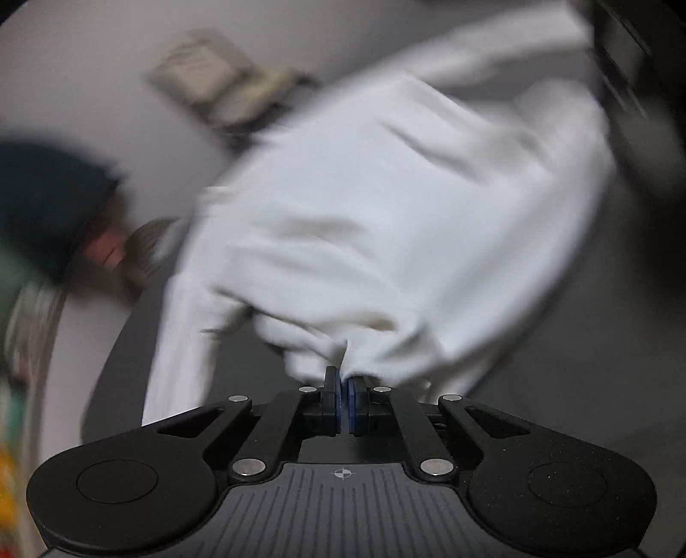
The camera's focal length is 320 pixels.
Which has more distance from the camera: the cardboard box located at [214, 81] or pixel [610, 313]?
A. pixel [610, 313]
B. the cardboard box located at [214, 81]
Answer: B
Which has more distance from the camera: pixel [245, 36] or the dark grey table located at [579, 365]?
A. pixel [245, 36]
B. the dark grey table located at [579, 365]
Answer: A
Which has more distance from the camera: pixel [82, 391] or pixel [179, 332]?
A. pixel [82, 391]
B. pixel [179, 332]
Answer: A
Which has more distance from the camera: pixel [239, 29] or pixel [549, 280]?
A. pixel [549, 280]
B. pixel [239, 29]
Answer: B
